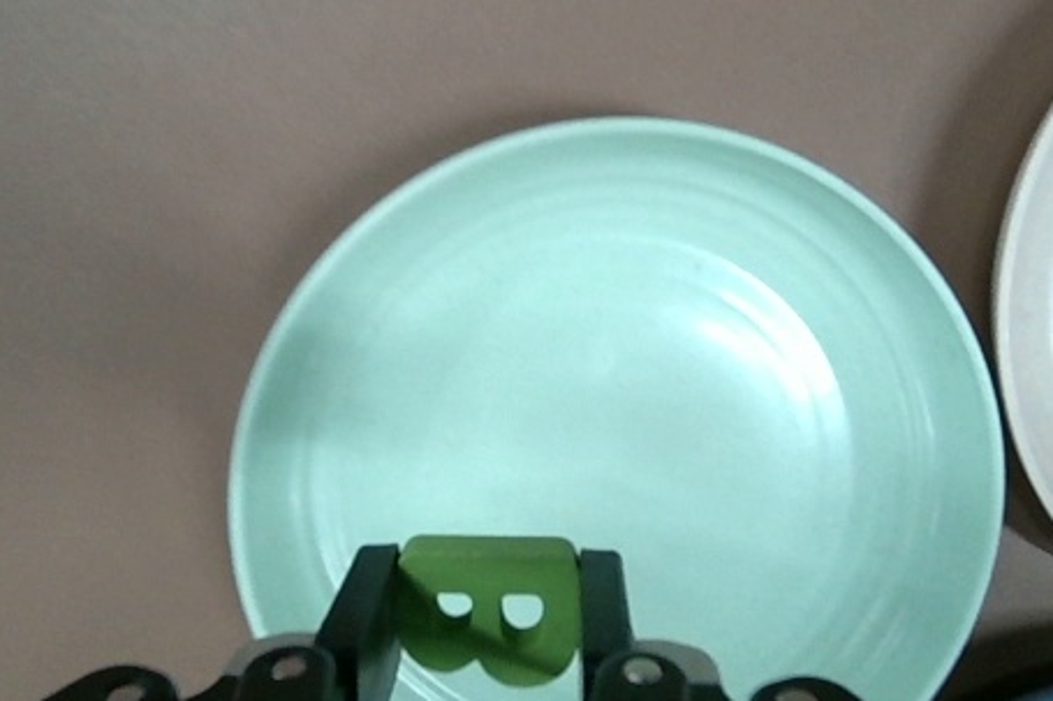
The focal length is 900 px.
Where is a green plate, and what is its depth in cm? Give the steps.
Location: (723, 325)
Edges: (264, 349), (999, 451)
Size in pixels = √((999 - 264)² + (451 - 349)²) = 742 px
Actual size ≈ 18.7 cm
Depth = focal length × actual size / size in pixels = 900 × 18.7 / 742 = 22.7 cm
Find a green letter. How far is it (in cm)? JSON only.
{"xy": [484, 607], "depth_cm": 14.8}
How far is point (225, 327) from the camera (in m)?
0.241
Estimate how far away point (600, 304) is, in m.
0.241
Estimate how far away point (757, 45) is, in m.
0.239
